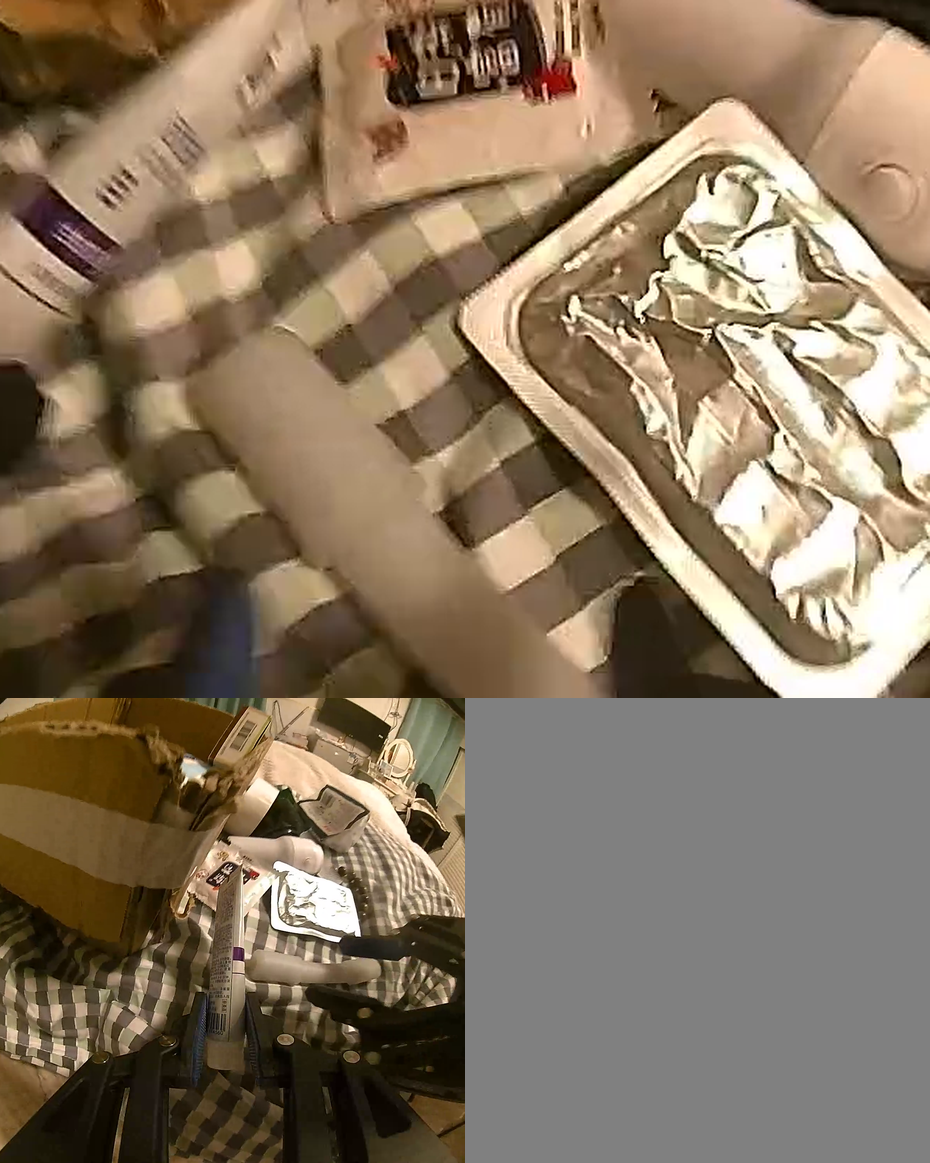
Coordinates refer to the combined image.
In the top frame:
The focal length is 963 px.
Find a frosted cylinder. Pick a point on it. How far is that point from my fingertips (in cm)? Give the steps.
Where the fingertips would meet: pixel (440, 612), depth ≈ 12.9 cm
Frosted cylinder: pixel (418, 549), depth ≈ 14.8 cm
Forward = object depth - fingertip depth = 14.8 - 12.9 = 1.9 cm
Right of the fingertips ≈ -0.3 cm
Down from the fingertips ≈ -0.5 cm
Straight-line distance = √(forward² + right² + down²) = √(1.9² + (-0.3)² + (-0.5)²) = 2.0 cm
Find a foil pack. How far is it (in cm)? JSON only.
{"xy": [763, 393], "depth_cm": 15.2}
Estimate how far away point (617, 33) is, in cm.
18.2
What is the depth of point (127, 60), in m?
0.168
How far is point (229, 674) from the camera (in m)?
0.104
